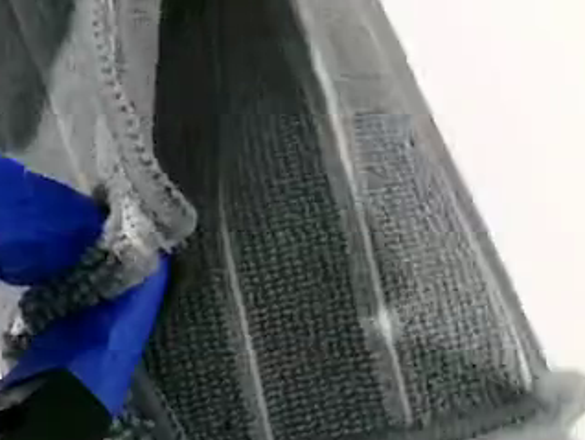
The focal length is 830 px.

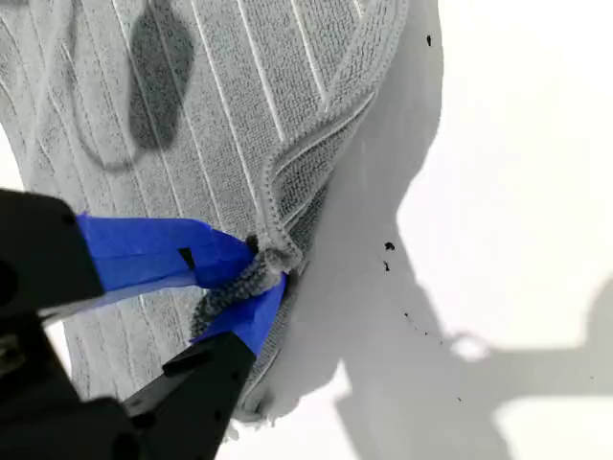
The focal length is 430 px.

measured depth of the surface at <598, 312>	13.5 cm
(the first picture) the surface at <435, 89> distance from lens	17.4 cm
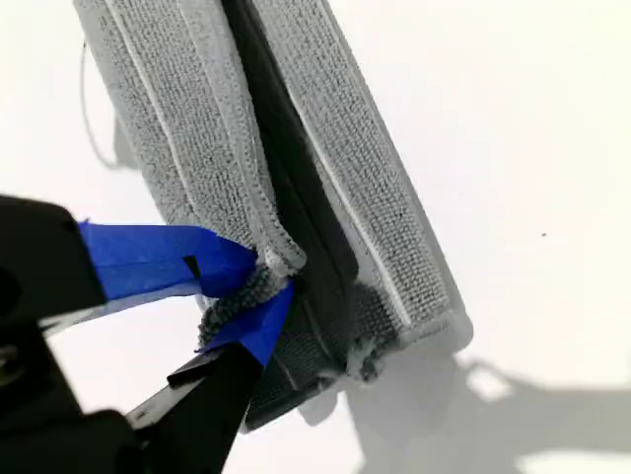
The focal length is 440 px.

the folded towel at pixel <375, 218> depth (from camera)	13.3 cm
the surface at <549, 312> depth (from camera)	12.1 cm
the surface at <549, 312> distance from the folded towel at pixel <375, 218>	5.4 cm
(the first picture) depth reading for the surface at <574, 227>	16.0 cm
